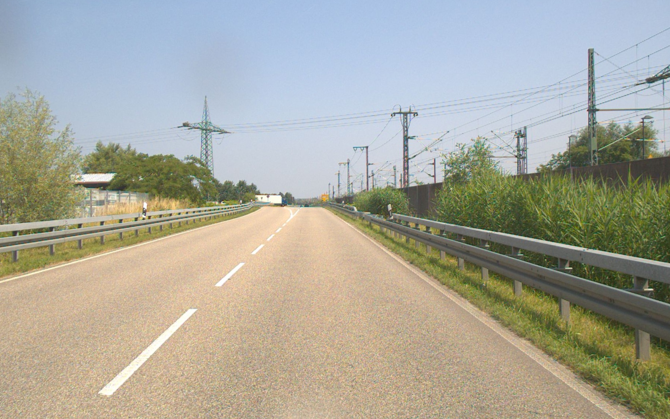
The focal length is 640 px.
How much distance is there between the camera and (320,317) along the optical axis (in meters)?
8.31

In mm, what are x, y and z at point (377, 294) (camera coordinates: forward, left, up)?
(10299, -680, -1297)

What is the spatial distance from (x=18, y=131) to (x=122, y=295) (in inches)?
455

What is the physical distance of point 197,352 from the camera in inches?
254

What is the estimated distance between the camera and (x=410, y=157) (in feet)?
222

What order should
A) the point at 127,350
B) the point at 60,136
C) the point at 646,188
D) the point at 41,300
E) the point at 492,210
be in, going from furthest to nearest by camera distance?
1. the point at 60,136
2. the point at 492,210
3. the point at 646,188
4. the point at 41,300
5. the point at 127,350

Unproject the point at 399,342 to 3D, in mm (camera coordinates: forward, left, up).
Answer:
(6972, -695, -1373)

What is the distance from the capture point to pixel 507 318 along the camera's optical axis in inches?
318

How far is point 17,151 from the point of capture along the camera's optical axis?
60.4 ft

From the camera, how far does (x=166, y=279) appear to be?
1212 centimetres

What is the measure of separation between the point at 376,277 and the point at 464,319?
4498mm

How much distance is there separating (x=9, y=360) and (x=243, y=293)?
4658 millimetres

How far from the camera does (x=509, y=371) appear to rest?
5.99 metres

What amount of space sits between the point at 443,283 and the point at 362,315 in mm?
3674

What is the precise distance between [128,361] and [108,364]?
0.18m

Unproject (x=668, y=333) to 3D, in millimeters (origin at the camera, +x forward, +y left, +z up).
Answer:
(5510, -2840, -1001)

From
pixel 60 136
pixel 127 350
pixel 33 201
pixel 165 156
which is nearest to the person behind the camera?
pixel 127 350

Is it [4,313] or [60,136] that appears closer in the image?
[4,313]

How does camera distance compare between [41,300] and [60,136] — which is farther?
[60,136]

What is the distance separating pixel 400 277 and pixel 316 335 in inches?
222

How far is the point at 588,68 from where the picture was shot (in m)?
55.4

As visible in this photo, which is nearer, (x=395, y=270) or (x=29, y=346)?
(x=29, y=346)

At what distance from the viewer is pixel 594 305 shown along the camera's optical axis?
6.94m
